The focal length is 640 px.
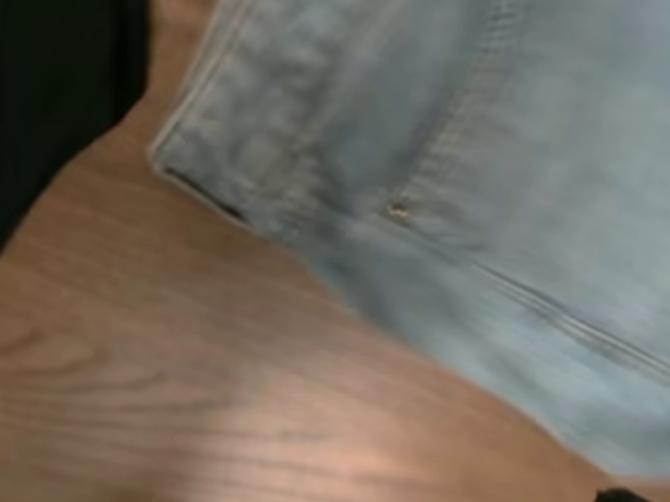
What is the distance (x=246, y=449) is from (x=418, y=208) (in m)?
0.14

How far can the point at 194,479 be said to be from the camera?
1.019 feet

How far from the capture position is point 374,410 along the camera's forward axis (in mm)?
295

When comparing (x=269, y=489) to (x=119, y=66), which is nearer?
(x=119, y=66)

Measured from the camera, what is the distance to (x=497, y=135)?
0.26 meters

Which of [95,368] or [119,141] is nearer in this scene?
[119,141]

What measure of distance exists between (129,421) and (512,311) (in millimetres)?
186

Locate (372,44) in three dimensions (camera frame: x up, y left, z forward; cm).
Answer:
(7.9, -1.4, 25.2)

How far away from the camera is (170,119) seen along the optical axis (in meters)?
0.26

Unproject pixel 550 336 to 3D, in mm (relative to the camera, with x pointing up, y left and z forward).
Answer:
(-37, -92, 281)

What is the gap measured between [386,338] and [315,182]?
7.6cm

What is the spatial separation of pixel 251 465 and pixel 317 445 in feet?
0.11

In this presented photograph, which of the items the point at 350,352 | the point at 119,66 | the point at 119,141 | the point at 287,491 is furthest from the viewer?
the point at 287,491

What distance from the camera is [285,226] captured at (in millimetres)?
272

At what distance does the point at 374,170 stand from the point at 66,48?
0.13 metres

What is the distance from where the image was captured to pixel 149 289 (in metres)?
0.28

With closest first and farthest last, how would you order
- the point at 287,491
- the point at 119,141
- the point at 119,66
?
the point at 119,66, the point at 119,141, the point at 287,491

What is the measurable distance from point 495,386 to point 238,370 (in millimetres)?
116

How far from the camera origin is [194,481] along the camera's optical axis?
1.020 feet

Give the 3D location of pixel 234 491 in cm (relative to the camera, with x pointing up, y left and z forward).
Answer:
(-12.0, 5.1, 31.1)

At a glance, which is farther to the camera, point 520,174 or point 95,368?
point 95,368

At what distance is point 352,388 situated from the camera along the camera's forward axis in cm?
29.2

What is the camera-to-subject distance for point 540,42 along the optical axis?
0.25 m
